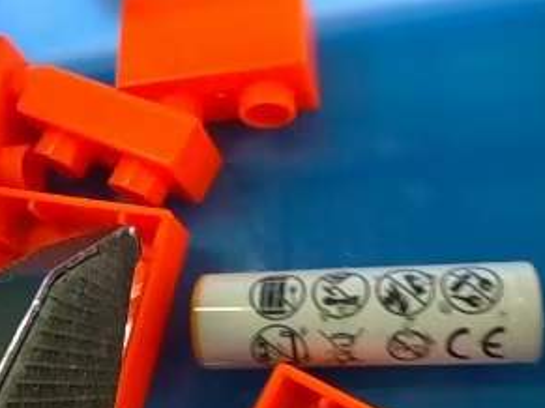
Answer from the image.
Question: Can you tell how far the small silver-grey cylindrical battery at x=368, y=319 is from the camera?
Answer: Somewhere near 110 mm.

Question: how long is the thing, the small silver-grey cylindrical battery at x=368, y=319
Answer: Probably 52 mm.

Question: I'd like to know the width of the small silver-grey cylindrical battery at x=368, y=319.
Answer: roughly 15 mm

